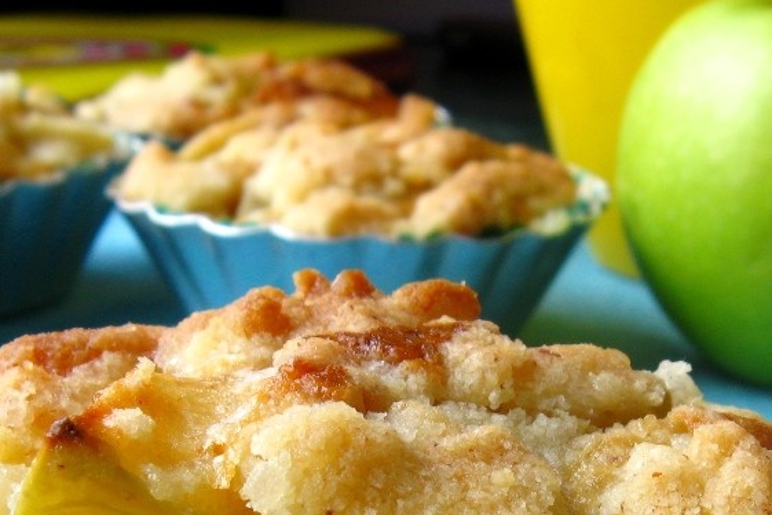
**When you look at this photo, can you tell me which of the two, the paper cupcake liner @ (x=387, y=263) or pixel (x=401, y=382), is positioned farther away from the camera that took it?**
The paper cupcake liner @ (x=387, y=263) is further.

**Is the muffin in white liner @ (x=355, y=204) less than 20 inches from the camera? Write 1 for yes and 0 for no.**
1

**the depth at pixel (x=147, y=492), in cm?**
That's 16.5 centimeters.

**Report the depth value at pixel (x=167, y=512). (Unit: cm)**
Depth: 16.7 centimeters.

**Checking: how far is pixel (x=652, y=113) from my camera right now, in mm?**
Looks like 269 millimeters.

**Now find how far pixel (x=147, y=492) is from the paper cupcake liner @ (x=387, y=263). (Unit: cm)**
About 10.0 centimeters.

